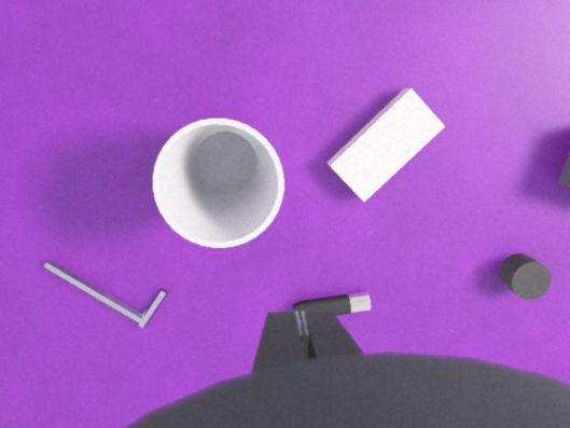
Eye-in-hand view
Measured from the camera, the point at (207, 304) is 0.424m away.
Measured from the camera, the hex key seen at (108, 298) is 0.413m away.
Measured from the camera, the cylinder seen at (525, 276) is 0.410m away.
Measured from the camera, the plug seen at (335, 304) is 0.418m away.
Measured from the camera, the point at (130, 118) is 0.392m away.
